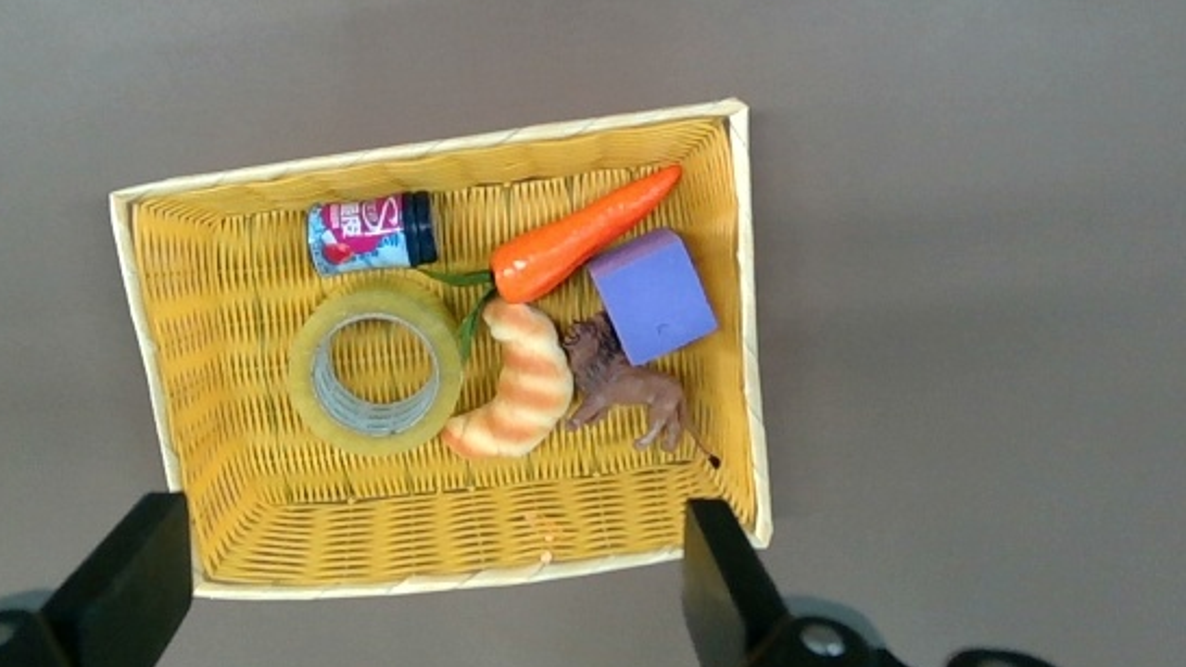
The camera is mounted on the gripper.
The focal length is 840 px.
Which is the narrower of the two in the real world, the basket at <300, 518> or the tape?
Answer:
The tape.
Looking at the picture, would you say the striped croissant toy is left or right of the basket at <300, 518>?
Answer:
Right.
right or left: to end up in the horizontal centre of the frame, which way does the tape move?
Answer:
Right.
